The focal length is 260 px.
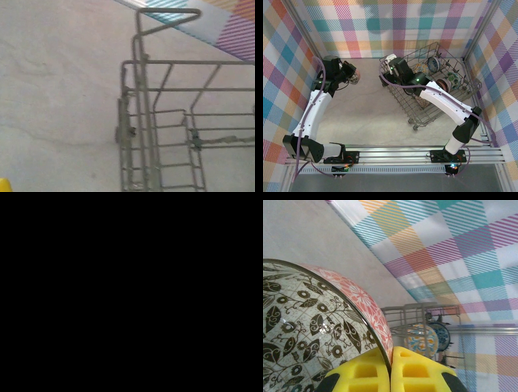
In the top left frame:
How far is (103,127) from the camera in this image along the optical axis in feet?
1.45

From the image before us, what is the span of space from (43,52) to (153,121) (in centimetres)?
25.0

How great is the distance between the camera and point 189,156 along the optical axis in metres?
0.43

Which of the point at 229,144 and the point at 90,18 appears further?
the point at 90,18

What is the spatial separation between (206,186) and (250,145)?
0.11m

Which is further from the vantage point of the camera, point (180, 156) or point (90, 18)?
point (90, 18)

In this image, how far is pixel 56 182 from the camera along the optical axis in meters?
0.39

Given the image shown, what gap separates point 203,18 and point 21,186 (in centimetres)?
45.1

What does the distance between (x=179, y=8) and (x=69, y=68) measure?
26.0cm

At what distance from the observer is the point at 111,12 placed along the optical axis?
0.58 meters

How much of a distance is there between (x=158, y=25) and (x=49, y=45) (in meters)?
0.23

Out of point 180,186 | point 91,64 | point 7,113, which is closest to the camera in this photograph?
point 180,186

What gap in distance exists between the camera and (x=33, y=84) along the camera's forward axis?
47.3 cm

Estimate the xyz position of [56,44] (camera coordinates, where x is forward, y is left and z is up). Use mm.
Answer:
(521, 141, 102)

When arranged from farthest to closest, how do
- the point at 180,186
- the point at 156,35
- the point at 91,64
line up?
1. the point at 156,35
2. the point at 91,64
3. the point at 180,186

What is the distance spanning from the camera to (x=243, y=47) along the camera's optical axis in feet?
1.77

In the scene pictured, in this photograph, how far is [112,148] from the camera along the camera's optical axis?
0.43 m

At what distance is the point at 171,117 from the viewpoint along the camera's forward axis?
0.46 meters

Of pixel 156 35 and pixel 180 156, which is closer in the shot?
pixel 180 156

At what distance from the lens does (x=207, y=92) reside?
494mm

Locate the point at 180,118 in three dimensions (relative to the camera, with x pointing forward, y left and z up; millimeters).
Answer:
(462, -93, -39)

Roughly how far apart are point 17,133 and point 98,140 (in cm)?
13.2

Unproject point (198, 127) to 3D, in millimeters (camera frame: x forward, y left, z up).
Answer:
(454, -122, -55)
